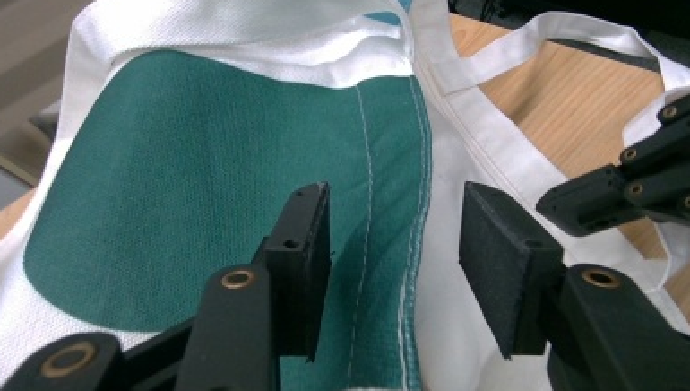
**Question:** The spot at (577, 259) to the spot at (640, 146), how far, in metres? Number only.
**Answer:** 0.078

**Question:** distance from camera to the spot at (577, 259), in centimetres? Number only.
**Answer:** 21.4

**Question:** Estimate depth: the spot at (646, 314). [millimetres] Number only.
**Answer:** 53

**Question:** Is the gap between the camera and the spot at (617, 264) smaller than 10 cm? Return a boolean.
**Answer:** false

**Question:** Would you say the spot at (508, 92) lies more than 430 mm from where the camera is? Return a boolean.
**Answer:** false

